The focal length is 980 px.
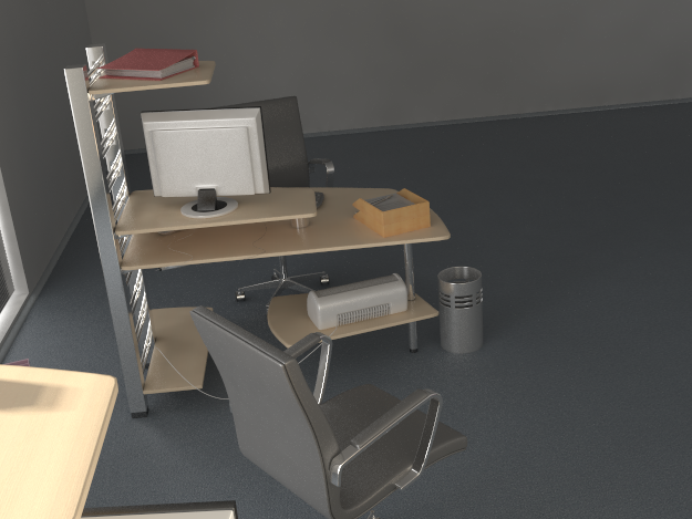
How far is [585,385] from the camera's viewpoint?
434 centimetres

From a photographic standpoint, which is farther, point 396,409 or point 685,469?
point 685,469

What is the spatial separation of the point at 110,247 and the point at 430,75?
16.4 ft

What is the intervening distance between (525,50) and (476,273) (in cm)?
430

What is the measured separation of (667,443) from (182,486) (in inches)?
76.1

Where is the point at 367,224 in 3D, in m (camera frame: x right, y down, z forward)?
(0.09, -0.15, 4.32)

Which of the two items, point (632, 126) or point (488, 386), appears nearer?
point (488, 386)

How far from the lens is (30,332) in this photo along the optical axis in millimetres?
5315

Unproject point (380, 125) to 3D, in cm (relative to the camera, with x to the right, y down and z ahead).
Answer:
(30, -117, 865)

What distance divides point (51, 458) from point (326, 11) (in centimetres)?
724

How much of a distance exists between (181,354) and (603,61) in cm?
541

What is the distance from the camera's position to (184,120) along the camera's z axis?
4108 millimetres

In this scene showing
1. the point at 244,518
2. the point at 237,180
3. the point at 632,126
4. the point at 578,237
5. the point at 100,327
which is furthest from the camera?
the point at 632,126

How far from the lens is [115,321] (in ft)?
13.8

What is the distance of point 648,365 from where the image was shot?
4.46 m

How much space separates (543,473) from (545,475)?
0.05ft

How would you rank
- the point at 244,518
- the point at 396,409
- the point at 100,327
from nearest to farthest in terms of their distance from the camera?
the point at 396,409
the point at 244,518
the point at 100,327

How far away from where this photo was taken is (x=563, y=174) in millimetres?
7119

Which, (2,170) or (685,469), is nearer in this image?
(685,469)

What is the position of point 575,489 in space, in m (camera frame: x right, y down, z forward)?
(0.86, 0.86, 3.65)

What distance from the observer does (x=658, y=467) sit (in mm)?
3737

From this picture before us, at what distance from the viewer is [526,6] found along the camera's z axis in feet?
27.4

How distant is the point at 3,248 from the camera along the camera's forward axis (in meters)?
5.54
